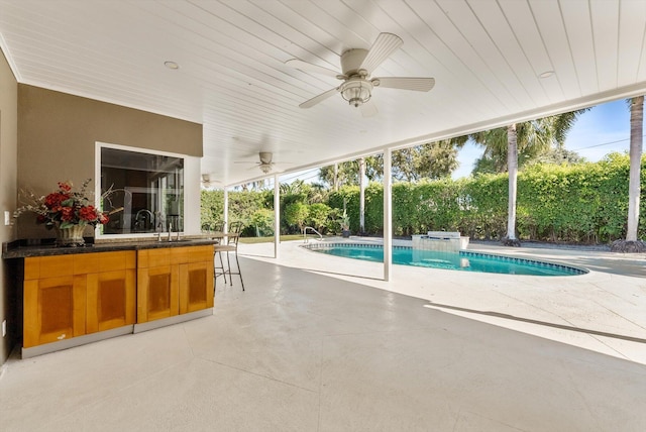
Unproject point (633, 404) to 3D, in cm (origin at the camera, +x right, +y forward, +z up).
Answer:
(196, 187, -119)

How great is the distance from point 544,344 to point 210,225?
11.5 metres

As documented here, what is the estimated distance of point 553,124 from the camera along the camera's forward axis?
33.1 feet

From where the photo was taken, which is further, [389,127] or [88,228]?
[389,127]

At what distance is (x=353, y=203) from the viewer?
15.3 meters

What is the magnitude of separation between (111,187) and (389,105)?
3.52 meters

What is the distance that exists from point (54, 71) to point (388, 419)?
3965mm

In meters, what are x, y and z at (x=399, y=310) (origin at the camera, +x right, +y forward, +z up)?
(0.95, 3.70, -1.18)

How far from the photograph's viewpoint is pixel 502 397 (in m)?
1.93

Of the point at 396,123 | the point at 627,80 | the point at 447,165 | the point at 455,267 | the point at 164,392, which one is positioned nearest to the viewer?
the point at 164,392

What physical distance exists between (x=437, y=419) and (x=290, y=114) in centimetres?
353

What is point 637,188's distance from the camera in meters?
7.50

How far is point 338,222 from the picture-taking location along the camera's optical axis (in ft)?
49.5

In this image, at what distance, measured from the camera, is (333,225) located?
15375 millimetres

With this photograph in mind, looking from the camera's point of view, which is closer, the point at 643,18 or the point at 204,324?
the point at 643,18

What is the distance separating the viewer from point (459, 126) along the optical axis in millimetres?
4445

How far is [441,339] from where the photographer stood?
2.83 meters

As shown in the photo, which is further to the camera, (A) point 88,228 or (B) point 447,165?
(B) point 447,165

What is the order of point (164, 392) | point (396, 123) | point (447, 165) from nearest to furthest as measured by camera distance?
point (164, 392) → point (396, 123) → point (447, 165)

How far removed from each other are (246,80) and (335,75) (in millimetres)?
1038

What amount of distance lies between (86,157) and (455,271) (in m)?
6.32

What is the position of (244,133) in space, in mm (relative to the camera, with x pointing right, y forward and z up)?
(-1268, 4789, 1333)

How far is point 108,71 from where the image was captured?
2.76 meters
